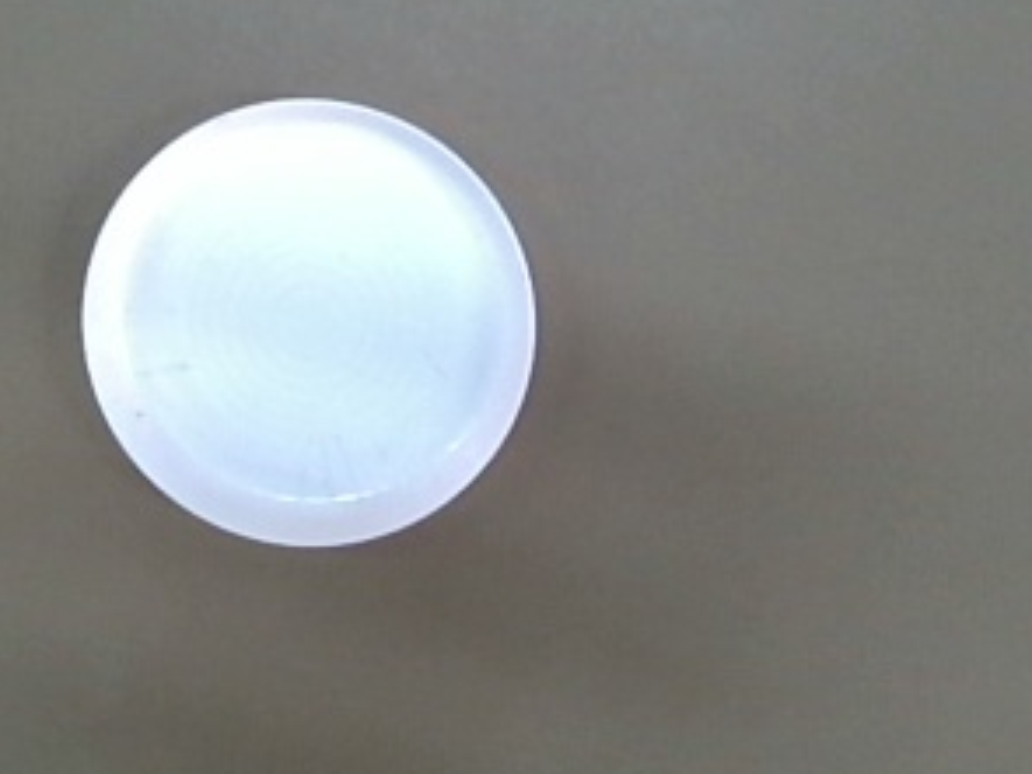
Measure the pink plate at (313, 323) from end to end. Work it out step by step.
True span ≈ 18.4 cm
Endpoints: (148, 162), (467, 482)
Span in the image = sqrt((467 - 148)^2 + (482 - 162)^2) = 452 px
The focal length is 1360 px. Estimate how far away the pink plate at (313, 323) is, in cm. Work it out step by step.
Distance = focal length * true span / span in the image = 1360 * 18.4 / 452 = 55.4 cm
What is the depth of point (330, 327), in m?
0.562
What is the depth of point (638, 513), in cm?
57.2
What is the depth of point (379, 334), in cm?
56.1
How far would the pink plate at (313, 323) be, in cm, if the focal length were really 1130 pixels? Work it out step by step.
Distance = focal length * true span / span in the image = 1130 * 18.4 / 452 = 46.0 cm
